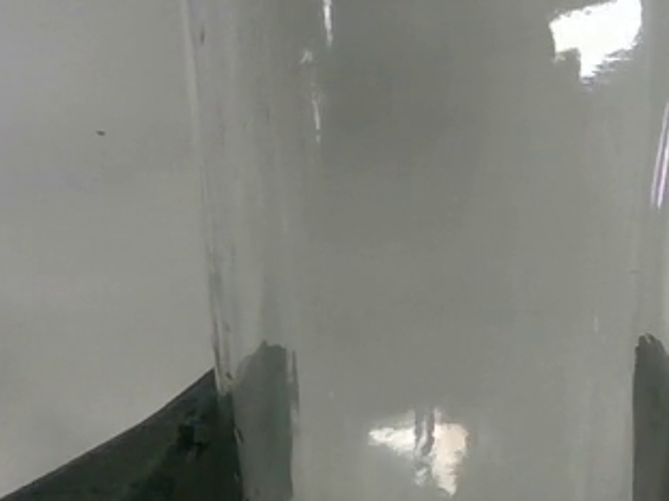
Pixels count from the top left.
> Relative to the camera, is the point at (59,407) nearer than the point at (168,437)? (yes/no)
No
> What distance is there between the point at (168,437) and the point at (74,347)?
25.9 cm
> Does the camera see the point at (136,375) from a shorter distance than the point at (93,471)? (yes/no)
No
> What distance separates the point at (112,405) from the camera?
35.3 cm
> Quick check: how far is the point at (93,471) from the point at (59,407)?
27.5 cm
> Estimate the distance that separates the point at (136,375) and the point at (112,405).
1.6 cm
